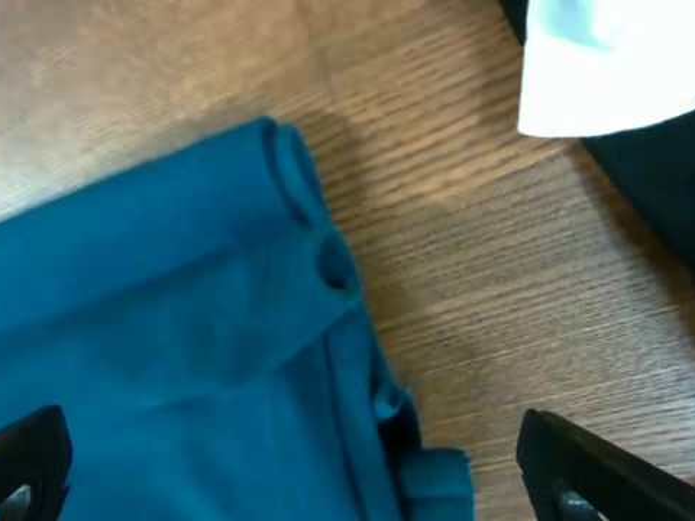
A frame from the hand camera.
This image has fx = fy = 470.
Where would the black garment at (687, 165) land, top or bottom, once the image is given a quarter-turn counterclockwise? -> top
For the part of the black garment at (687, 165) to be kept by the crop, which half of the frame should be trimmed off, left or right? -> left
